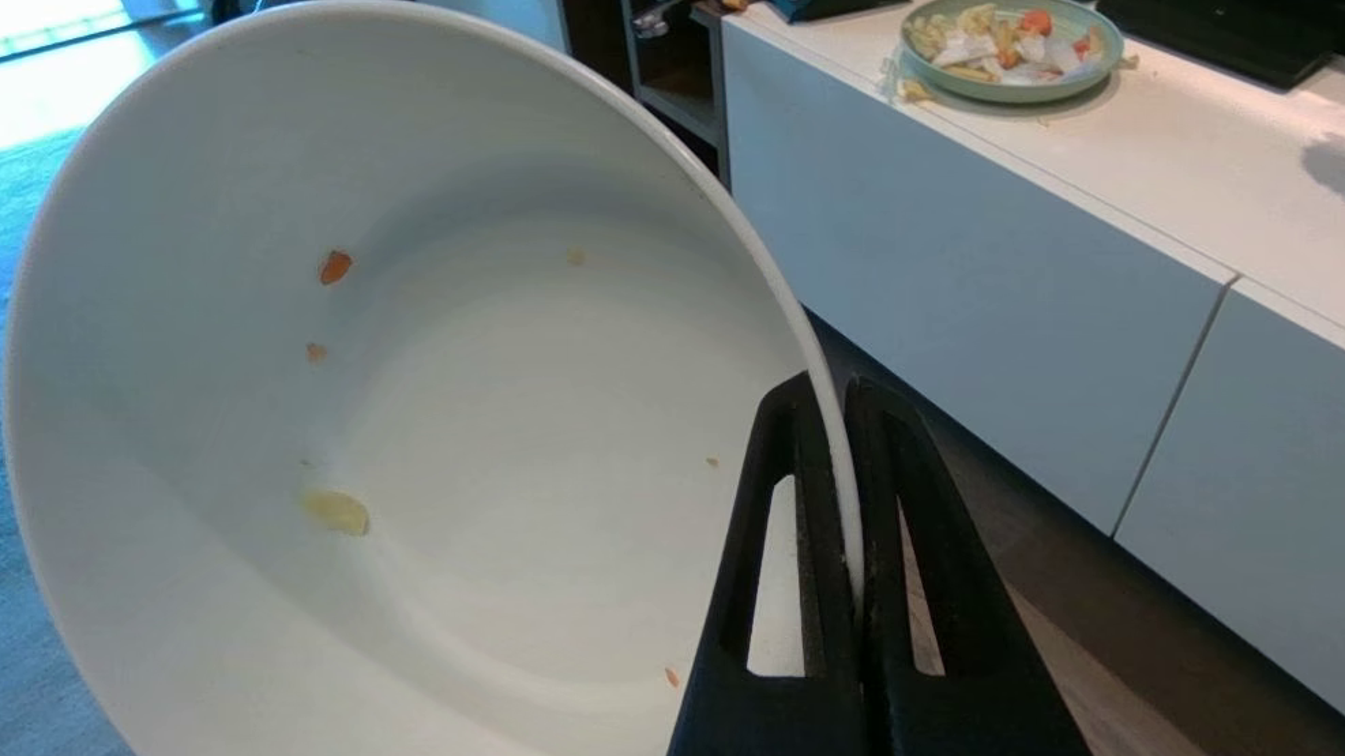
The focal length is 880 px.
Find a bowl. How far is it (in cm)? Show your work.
Location: (1074, 19)
Edge pixels: (901, 47), (1123, 47)
Size in the image = 1123 - 901 = 222 px
Actual size ~ 19.7 cm
Depth = focal length * actual size / size in the image = 880 * 19.7 / 222 = 78.1 cm
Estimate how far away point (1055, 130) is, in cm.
72.3
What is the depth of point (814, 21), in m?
0.870
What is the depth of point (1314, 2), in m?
0.800
